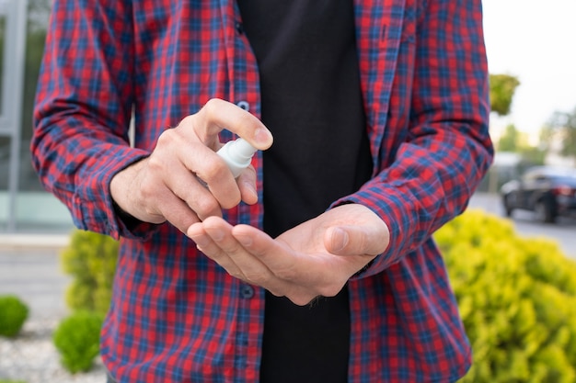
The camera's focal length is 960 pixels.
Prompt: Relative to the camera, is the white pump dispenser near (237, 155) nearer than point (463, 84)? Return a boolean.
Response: true

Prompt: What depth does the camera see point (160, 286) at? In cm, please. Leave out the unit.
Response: 108.0

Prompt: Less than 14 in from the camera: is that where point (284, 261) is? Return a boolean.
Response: false

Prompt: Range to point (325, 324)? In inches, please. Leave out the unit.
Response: 42.8

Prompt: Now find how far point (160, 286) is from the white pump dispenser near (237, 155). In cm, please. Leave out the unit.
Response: 28.8

